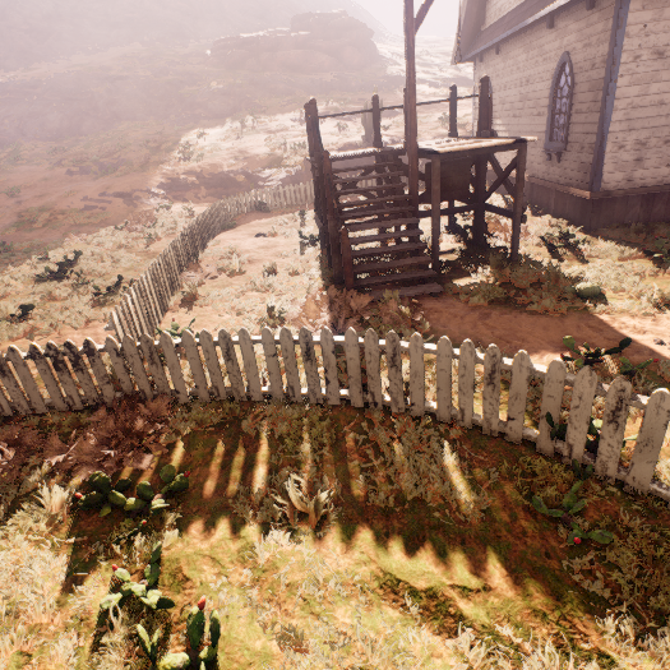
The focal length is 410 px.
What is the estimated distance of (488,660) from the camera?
99.0 inches

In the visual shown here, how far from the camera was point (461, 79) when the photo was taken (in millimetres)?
38535

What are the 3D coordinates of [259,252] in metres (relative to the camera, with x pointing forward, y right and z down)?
(11.73, -2.22, -2.44)

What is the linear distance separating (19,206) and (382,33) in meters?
69.0

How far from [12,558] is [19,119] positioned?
46.6 meters

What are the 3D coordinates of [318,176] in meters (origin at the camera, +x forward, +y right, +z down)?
(8.70, -0.37, -3.45)

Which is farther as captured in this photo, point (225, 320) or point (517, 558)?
point (225, 320)

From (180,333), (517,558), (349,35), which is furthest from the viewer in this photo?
(349,35)

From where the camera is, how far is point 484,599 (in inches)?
115

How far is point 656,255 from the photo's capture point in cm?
757

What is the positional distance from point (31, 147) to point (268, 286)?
118 feet

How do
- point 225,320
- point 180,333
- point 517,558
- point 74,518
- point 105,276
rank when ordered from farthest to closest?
point 105,276, point 225,320, point 180,333, point 74,518, point 517,558

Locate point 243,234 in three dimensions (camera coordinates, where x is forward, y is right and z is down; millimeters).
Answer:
(14244, -3292, -3613)

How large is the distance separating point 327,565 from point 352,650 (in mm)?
557

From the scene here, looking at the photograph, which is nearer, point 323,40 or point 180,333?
point 180,333

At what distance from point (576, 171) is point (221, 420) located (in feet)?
33.6

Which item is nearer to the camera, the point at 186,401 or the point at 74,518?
the point at 74,518

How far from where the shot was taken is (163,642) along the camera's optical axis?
2.83 metres

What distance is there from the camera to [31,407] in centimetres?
540

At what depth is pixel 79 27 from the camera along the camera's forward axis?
4858cm

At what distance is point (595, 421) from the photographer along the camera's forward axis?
160 inches

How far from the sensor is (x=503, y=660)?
2.61 meters

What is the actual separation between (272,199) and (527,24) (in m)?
10.8
